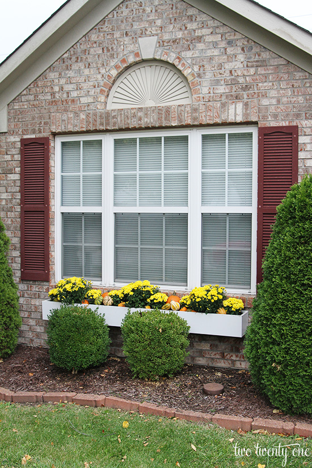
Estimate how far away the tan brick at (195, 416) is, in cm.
376.8
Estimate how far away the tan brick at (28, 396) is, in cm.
428.9
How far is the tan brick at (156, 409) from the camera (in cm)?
390.0
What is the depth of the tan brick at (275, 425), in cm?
355.3
